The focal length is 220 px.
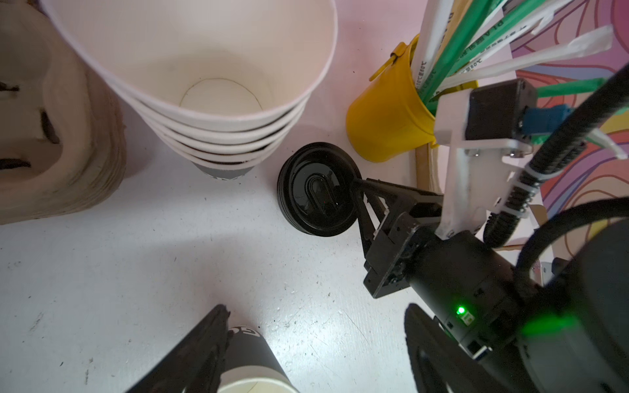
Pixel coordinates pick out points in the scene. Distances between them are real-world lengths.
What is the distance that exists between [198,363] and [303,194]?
0.557 ft

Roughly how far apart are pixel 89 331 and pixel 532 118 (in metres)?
0.340

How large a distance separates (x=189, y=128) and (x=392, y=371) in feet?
1.098

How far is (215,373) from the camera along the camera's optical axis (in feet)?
0.273

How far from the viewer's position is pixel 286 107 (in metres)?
0.086

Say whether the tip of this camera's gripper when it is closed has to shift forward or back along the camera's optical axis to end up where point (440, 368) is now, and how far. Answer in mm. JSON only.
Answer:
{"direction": "back", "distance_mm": 26}

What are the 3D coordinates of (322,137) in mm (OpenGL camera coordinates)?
(10, 68, -282)

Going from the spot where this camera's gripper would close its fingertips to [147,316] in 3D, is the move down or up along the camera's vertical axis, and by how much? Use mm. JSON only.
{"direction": "down", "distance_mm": 51}

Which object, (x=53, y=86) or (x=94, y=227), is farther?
(x=94, y=227)

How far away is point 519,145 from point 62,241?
1.088 ft

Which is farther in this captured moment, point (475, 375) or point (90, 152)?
point (90, 152)

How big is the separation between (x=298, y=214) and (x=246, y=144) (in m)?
0.129

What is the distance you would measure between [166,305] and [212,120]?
197 millimetres

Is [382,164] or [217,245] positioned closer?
[217,245]

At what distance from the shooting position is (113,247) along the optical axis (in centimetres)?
19.0

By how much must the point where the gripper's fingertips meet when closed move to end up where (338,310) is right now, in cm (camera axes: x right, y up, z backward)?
(2.7, -7.8, -16.4)

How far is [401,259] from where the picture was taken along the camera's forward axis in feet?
0.484

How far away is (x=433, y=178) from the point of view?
0.307m

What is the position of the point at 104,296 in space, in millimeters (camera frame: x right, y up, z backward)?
(-177, -81, -184)

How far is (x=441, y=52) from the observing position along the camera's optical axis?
0.524ft

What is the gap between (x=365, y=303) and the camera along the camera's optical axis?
274mm

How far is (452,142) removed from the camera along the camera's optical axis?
0.143m

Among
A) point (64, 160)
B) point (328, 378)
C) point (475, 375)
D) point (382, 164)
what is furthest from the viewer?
point (382, 164)

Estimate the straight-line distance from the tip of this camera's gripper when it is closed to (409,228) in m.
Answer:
0.080

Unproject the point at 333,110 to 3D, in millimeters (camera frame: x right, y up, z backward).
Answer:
(24, 104, -294)

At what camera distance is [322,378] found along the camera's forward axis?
243 millimetres

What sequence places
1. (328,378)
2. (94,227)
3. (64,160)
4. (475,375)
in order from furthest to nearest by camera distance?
(328,378), (94,227), (64,160), (475,375)
